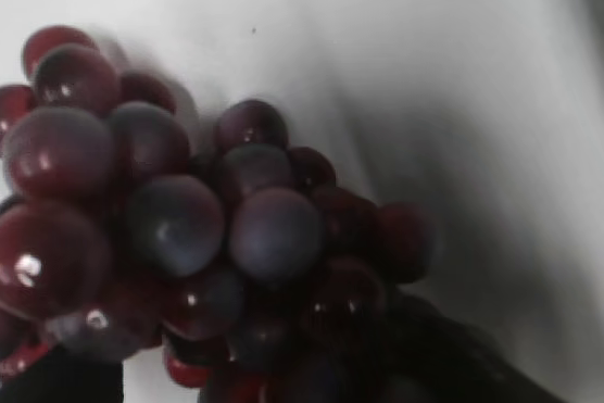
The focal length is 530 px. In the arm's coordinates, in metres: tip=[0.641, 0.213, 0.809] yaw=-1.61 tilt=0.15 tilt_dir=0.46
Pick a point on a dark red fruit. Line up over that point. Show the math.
Dark red fruit: pixel (74, 77)
Where the gripper would land: (269, 358)
Error right in the picture ≈ -0.042 m
Error up in the picture ≈ 0.061 m
Picture right, in the arm's axes = (cos(yaw), sin(yaw)) = (cos(-1.61), sin(-1.61)) = (-0.039, -0.999)
Picture up, in the arm's axes = (-sin(yaw), cos(yaw)) = (0.999, -0.039)
Move = error right × picture right + error up × picture up = -0.042 × (-0.039, -0.999) + 0.061 × (0.999, -0.039) = (0.063, 0.040) m
Target = tip + move = (0.641, 0.213) + (0.063, 0.040) = (0.704, 0.253) m
Distance to move = √(0.063² + 0.040²) = 0.075 m
Already lined up (within 0.02 m)? 0.075 ≥ 0.02, so no
